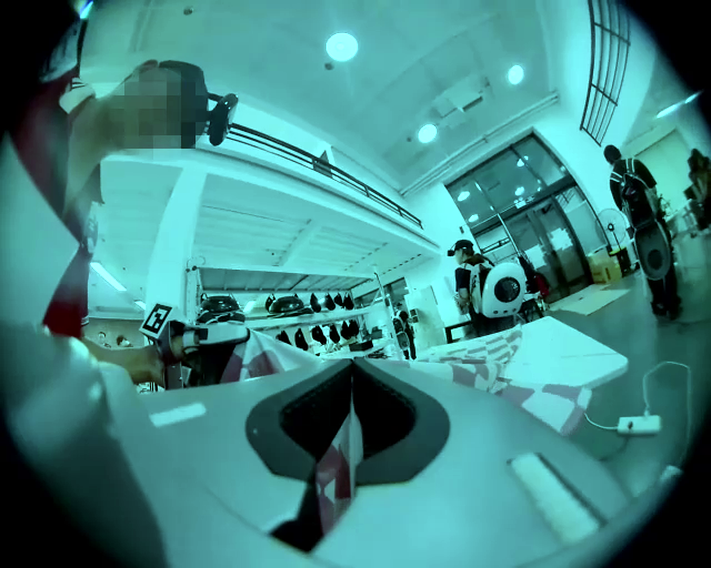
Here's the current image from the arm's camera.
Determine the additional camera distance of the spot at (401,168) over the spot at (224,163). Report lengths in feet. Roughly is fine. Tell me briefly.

Around 13 feet, I think.

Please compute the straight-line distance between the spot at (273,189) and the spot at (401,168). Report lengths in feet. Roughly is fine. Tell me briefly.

18 feet

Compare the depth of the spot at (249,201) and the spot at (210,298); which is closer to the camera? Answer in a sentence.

The spot at (210,298) is closer.

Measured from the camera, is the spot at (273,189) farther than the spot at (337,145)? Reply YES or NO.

NO

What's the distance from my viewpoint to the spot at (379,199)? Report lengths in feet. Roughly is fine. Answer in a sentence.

I'd say 13 feet.

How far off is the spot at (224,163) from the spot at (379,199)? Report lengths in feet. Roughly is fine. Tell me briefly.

Somewhere around 11 feet.

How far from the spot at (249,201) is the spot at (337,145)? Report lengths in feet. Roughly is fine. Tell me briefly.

Just about 11 feet.

